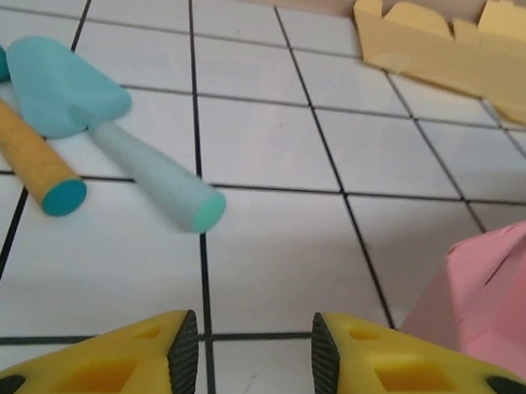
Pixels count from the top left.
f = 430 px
Query: Would pulling the teal trowel at (66, 98) to the left bring it closer to the centre of the photo?
A) yes
B) no
Result: B
Query: Suppose you stand behind the camera facing the same way. Which shoulder, right or left, is the teal trowel at (66, 98) farther from?
A) right
B) left
Result: A
